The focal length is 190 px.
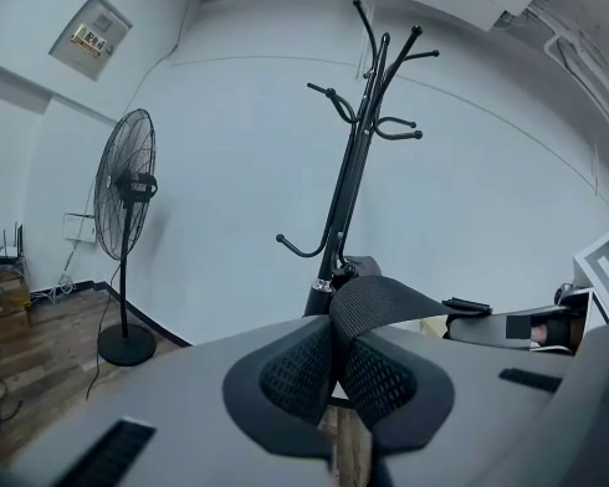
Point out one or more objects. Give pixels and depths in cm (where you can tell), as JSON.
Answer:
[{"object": "standing fan", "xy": [127, 195]}, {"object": "black woven strap", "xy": [390, 303]}, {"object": "coat rack", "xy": [351, 183], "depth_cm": 41.3}]

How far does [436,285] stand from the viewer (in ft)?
3.109

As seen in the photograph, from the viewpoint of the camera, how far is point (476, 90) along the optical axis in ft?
2.465

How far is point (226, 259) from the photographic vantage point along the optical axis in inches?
45.65

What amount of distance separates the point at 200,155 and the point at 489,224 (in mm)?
1960

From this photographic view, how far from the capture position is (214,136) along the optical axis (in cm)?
112.2

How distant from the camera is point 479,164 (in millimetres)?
828

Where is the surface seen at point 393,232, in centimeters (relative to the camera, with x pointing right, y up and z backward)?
(49.2, 5.4, -97.0)

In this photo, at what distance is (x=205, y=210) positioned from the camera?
3.827 ft

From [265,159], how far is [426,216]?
1.010m

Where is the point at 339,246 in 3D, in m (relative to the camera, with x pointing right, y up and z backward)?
(0.082, -0.008, -0.431)

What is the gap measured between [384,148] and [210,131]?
1.158 meters

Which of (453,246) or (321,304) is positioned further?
(453,246)

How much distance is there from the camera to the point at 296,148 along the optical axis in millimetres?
1023

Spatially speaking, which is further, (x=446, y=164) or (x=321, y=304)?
(x=446, y=164)

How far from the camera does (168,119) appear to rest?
3.921 ft

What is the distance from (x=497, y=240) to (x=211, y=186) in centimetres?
189.7

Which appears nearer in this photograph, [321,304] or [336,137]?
[321,304]
